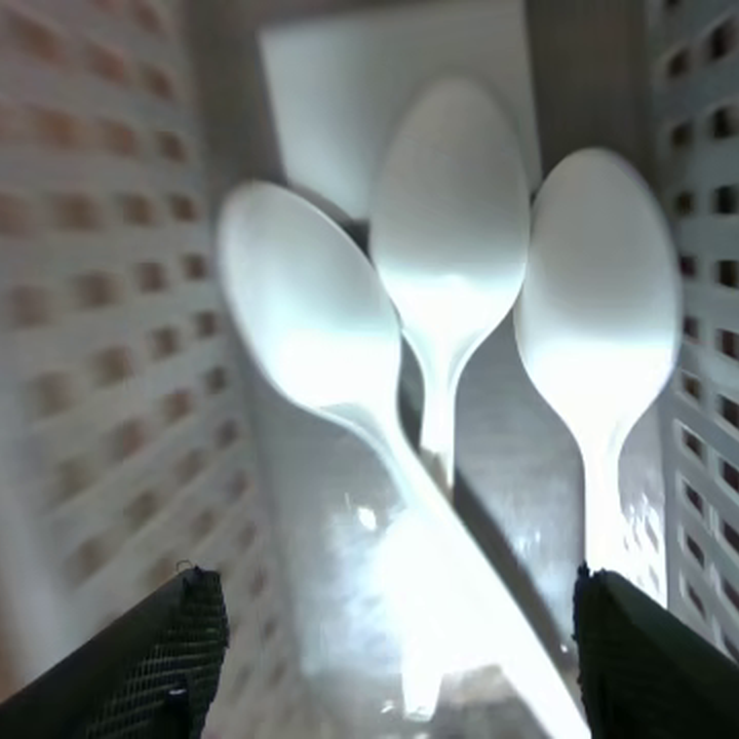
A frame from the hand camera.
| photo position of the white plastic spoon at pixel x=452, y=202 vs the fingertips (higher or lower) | Higher |
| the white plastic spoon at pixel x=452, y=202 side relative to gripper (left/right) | Right |
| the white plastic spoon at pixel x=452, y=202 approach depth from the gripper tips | 0.08 m |
